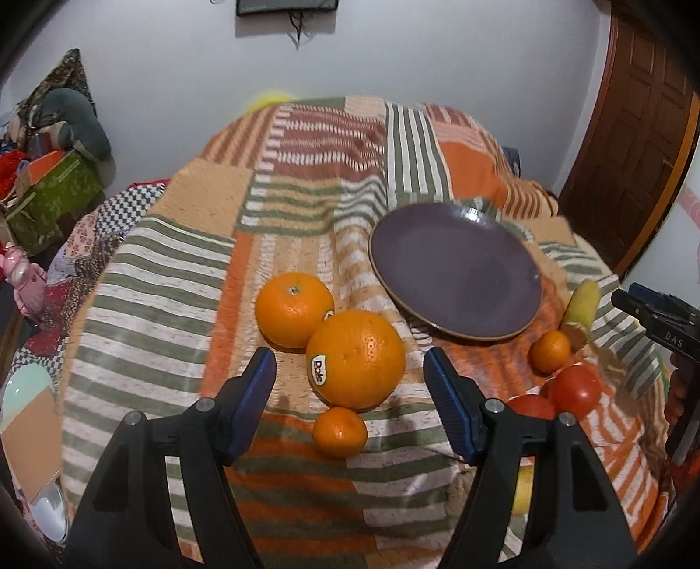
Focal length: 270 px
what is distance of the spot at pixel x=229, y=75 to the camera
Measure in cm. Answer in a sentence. The range from the camera to the spot at pixel x=229, y=75 is 79.7 centimetres.
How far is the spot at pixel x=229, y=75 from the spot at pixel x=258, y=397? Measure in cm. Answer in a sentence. The Euclidean distance from the spot at pixel x=229, y=75 to the spot at pixel x=258, y=397 measures 125.5 centimetres.
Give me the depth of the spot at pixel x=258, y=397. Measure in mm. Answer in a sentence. From where the picture was taken, the spot at pixel x=258, y=397 is about 87 millimetres away.
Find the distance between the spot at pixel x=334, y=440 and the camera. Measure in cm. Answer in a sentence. In camera coordinates, the spot at pixel x=334, y=440 has a depth of 13.8 centimetres.
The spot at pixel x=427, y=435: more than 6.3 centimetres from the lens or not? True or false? True
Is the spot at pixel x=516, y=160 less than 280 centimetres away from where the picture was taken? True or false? True
